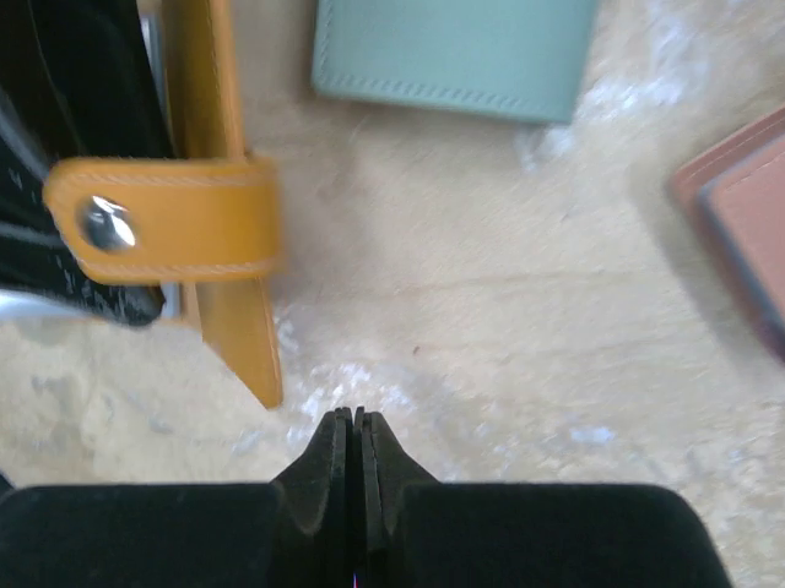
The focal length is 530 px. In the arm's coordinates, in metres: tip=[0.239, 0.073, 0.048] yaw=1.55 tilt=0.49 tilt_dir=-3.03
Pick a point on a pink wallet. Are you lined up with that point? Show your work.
Pink wallet: pixel (774, 192)
Where the gripper would land: (363, 368)
Error right in the picture ≈ 0.111 m
Error up in the picture ≈ 0.063 m
Picture right, in the arm's axes = (cos(yaw), sin(yaw)) = (cos(1.55), sin(1.55)) = (0.021, 1.000)
Picture up, in the arm's axes = (-sin(yaw), cos(yaw)) = (-1.000, 0.021)
Move = error right × picture right + error up × picture up = 0.111 × (0.021, 1.000) + 0.063 × (-1.000, 0.021) = (-0.061, 0.112) m
Target = tip + move = (0.239, 0.073) + (-0.061, 0.112) = (0.178, 0.185) m
Distance to move = √((-0.061)² + 0.112²) = 0.128 m
Lined up (within 0.02 m)? 0.128 ≥ 0.02, so no
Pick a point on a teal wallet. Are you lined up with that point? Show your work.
Teal wallet: pixel (485, 55)
Where the gripper would land: (363, 368)
Error right in the picture ≈ 0.033 m
Error up in the picture ≈ 0.098 m
Picture right, in the arm's axes = (cos(yaw), sin(yaw)) = (cos(1.55), sin(1.55)) = (0.021, 1.000)
Picture up, in the arm's axes = (-sin(yaw), cos(yaw)) = (-1.000, 0.021)
Move = error right × picture right + error up × picture up = 0.033 × (0.021, 1.000) + 0.098 × (-1.000, 0.021) = (-0.097, 0.035) m
Target = tip + move = (0.239, 0.073) + (-0.097, 0.035) = (0.142, 0.108) m
Distance to move = √((-0.097)² + 0.035²) = 0.103 m
Lined up (within 0.02 m)? 0.103 ≥ 0.02, so no
